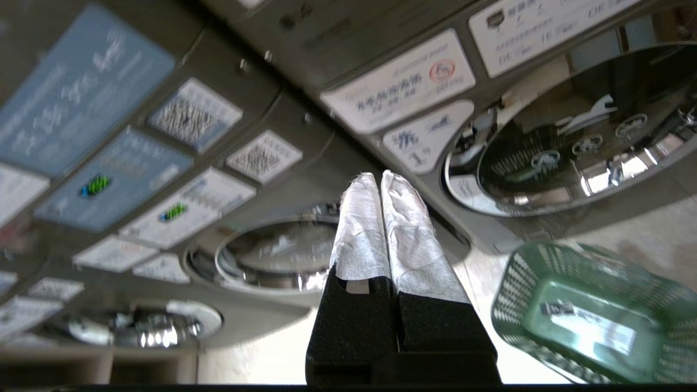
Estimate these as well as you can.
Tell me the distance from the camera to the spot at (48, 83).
Looks like 16 inches.
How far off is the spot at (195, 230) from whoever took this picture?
Estimated at 28 inches.
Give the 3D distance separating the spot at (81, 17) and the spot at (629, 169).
Looks like 39 inches.
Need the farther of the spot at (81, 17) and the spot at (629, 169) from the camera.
The spot at (629, 169), by depth.
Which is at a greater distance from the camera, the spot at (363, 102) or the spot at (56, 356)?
The spot at (56, 356), it's more distant.
